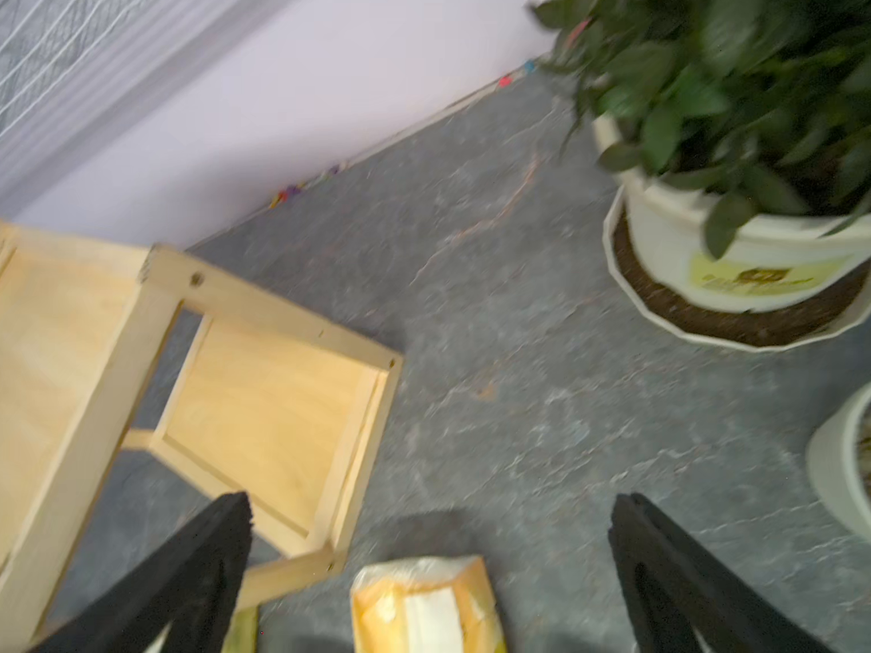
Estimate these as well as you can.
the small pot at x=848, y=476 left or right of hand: right
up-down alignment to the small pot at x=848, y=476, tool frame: 0.043m down
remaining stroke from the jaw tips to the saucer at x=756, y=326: 0.157m
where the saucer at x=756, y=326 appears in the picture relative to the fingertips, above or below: above
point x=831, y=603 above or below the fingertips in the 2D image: below
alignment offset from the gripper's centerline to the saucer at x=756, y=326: 0.215m to the right / 0.038m down
